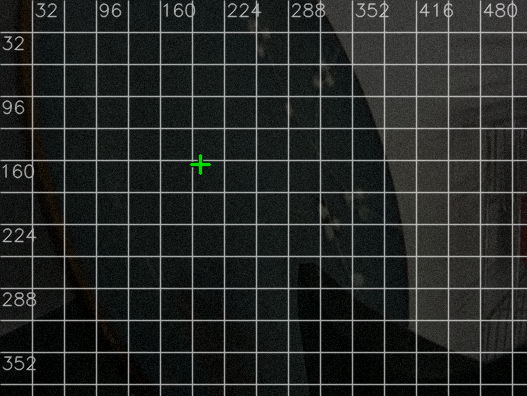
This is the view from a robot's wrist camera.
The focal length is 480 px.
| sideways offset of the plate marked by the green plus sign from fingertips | left 0.008 meters |
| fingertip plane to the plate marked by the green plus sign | 0.040 meters |
